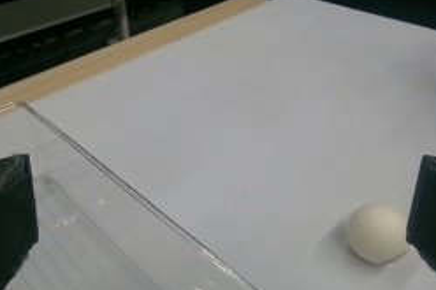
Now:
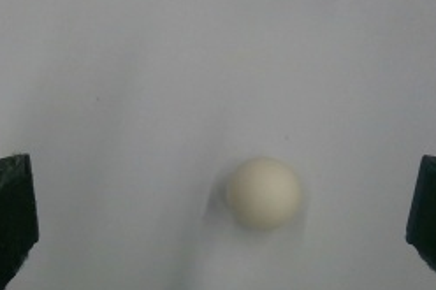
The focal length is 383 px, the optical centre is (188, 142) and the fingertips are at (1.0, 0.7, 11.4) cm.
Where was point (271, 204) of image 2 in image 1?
[380, 232]
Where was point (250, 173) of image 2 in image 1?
[366, 212]
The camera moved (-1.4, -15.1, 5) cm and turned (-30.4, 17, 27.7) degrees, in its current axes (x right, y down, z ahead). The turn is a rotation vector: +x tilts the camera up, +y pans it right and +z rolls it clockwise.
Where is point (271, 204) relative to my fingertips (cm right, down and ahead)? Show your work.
Same point in image 1: (380, 232)
Lens distortion: small
With the camera's turn undone = (380, 232) rotated by (30.4, -17, -27.7) degrees = (233, -41)
Parallax in y = -41 - 204 = -245 px
Pixels from centre = -41 - 142 = -183 px
Depth = (focal length * move down - pixels from centre * move ahead) / parallax = (383 * (-15.1) - (-183) * 5) / (-245) = (-5783.3 - (-915)) / (-245) = -4868.3 / (-245) = 19.9 cm
Right of the camera = (x - centre x) * depth / focal length = (271 - 188) * 19.9 / 383 = 4.3 cm
Down from the camera = (y - centre y) * depth / focal length = (204 - 142) * 19.9 / 383 = 3.2 cm
From the fingertips = (right, down, depth) - fingertips = (4.3, 3.2, 19.9) - (1.0, 0.7, 11.4) = (3.3, 2.5, 8.5) cm
Between the fingers? no
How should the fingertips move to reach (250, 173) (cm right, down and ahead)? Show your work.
Same point in image 1: (366, 212)
Lens distortion: small
With the camera's turn undone = (366, 212) rotated by (30.4, -17, -27.7) degrees = (215, -55)
Parallax in y = -55 - 173 = -228 px
Pixels from centre = -55 - 142 = -197 px
Depth = (focal length * move down - pixels from centre * move ahead) / parallax = (383 * (-15.1) - (-197) * 5) / (-228) = (-5783.3 - (-985)) / (-228) = -4798.3 / (-228) = 21.0 cm
Right of the camera = (x - centre x) * depth / focal length = (250 - 188) * 21.0 / 383 = 3.4 cm
Down from the camera = (y - centre y) * depth / focal length = (173 - 142) * 21.0 / 383 = 1.7 cm
From the fingertips = (right, down, depth) - fingertips = (3.4, 1.7, 21.0) - (1.0, 0.7, 11.4) = (2.4, 1.0, 9.6) cm
Between the fingers? no
